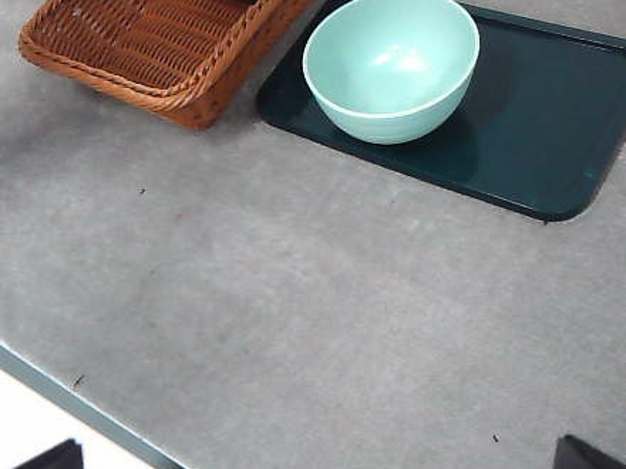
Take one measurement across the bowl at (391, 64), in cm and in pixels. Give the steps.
True span: about 12.1 cm
Opposite edges: (318, 107), (473, 21)
Span in the image = sqrt((473 - 318)^2 + (107 - 21)^2) = 177 px
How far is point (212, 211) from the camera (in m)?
0.48
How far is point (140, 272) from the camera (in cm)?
46.9
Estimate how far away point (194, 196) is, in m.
0.49
